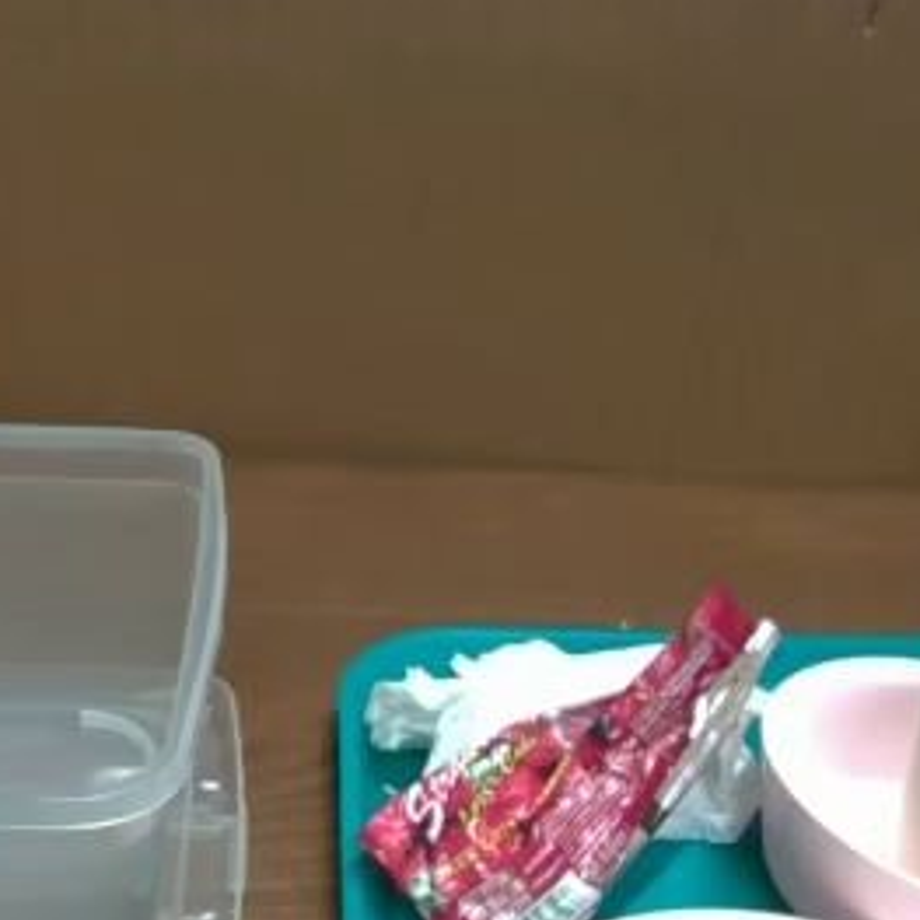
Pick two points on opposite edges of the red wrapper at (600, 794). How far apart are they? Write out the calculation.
Actual span ≈ 4.7 cm
Edges: (548, 714), (637, 852)
Span in pixels = √((637 − 548)² + (852 − 714)²) = 164 px
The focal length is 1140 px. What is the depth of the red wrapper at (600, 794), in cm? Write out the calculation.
Distance from the camera = focal length × actual span / span in pixels = 1140 × 4.7 / 164 = 32.7 cm
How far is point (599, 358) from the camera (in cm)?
59.2
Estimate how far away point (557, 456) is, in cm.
62.1
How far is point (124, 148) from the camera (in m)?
0.540
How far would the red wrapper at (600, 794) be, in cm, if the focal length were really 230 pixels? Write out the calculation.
Distance from the camera = focal length × actual span / span in pixels = 230 × 4.7 / 164 = 6.6 cm
